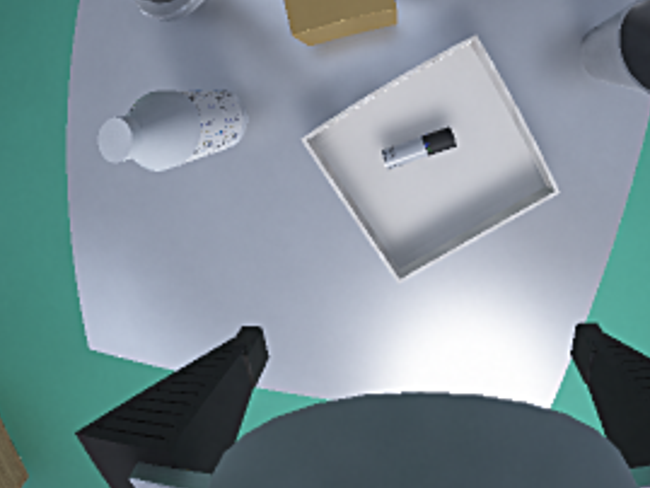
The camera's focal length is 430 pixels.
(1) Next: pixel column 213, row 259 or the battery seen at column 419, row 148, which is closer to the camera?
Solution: The battery seen at column 419, row 148
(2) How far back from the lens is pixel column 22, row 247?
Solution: 1.567 m
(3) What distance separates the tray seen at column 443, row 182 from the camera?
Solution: 0.418 m
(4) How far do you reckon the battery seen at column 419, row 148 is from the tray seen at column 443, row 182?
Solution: 0.050 m
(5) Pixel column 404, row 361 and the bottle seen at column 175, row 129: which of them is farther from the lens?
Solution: Pixel column 404, row 361
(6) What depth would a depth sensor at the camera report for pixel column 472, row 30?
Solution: 0.367 m
